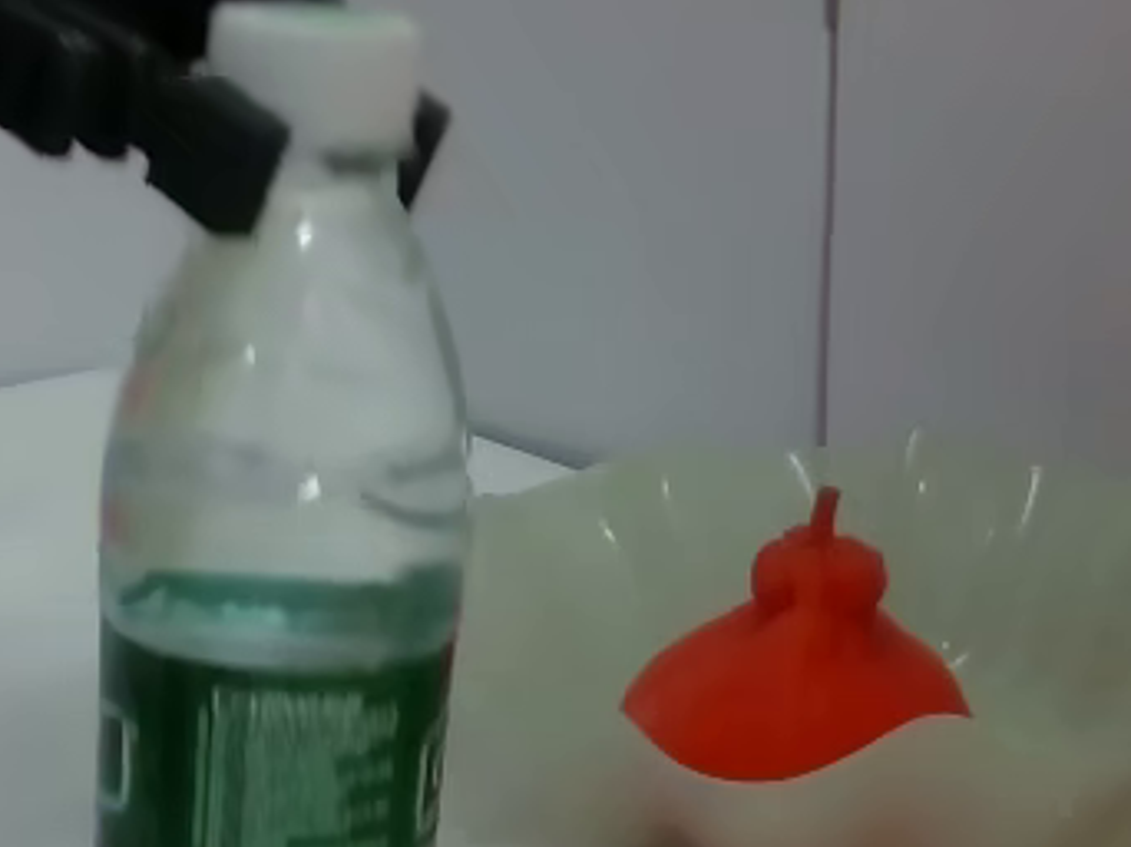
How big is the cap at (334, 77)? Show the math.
Actual span ≈ 3.2 cm
Edge pixels: (214, 71), (419, 82)
Span in the image = √((419 - 214)² + (82 - 71)²) = 205 px
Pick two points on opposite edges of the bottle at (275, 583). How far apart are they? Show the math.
Actual span ≈ 6.0 cm
Edge pixels: (105, 580), (462, 588)
Span in the image = √((462 - 105)² + (588 - 580)²) = 357 px
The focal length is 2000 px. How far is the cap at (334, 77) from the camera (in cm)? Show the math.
Depth = focal length × actual span / span in the image = 2000 × 3.2 / 205 = 31.2 cm
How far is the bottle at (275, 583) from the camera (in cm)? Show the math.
Depth = focal length × actual span / span in the image = 2000 × 6.0 / 357 = 33.6 cm
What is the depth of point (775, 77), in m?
0.634
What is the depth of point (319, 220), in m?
0.313
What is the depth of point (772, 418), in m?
0.671
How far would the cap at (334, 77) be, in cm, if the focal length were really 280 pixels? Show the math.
Depth = focal length × actual span / span in the image = 280 × 3.2 / 205 = 4.4 cm
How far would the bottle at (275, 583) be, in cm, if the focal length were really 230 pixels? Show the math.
Depth = focal length × actual span / span in the image = 230 × 6.0 / 357 = 3.9 cm
